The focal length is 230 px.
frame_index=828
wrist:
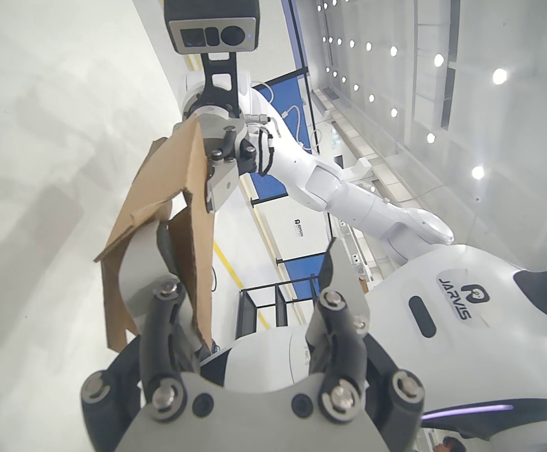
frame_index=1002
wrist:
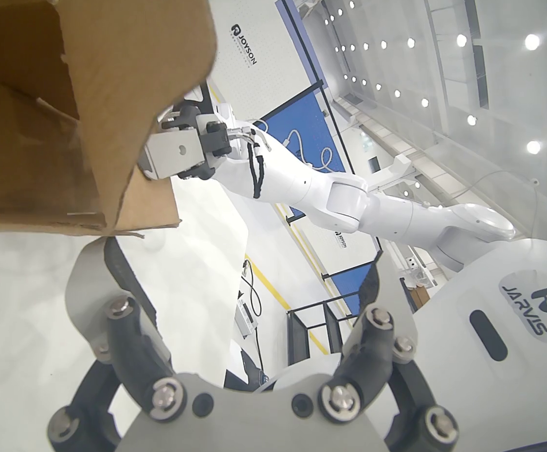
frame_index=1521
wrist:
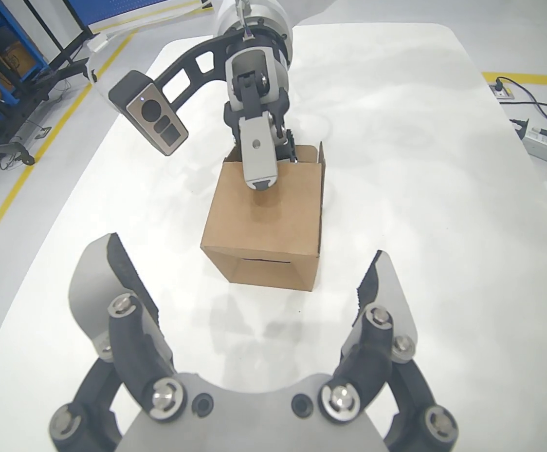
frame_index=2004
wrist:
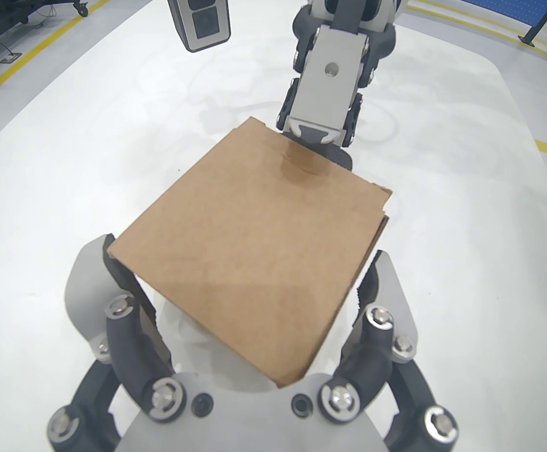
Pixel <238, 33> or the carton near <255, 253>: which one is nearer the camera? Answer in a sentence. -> Checking pixel <238, 33> against the carton near <255, 253>, the one with less depth is the carton near <255, 253>.
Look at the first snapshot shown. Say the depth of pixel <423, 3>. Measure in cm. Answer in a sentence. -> Relative to the camera, pixel <423, 3> sits at a depth of 376 cm.
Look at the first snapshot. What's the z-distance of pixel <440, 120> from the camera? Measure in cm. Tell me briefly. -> Along the camera's viewing axis, pixel <440, 120> is 435 cm out.
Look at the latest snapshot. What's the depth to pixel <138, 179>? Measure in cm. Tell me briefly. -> Pixel <138, 179> is at a depth of 19 cm.
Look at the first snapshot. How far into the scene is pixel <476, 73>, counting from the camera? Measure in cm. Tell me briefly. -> The image puts pixel <476, 73> at a depth of 338 cm.
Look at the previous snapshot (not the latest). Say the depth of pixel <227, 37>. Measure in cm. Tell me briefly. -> The scene depth at pixel <227, 37> is 20 cm.
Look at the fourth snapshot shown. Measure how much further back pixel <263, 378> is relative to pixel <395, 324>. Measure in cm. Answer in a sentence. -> From the camera, pixel <263, 378> is more distant than pixel <395, 324> by 5 cm.
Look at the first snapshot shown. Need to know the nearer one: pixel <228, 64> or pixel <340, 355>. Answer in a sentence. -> Of pixel <228, 64> and pixel <340, 355>, the one in front from the camera's view is pixel <340, 355>.
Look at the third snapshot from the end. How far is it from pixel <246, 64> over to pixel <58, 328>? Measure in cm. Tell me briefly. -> The estimated distance from pixel <58, 328> to pixel <246, 64> is 292 cm.
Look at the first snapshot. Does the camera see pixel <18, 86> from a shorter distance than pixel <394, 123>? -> Yes
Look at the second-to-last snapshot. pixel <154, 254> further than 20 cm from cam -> Yes
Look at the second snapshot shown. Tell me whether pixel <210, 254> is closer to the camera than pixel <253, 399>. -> No
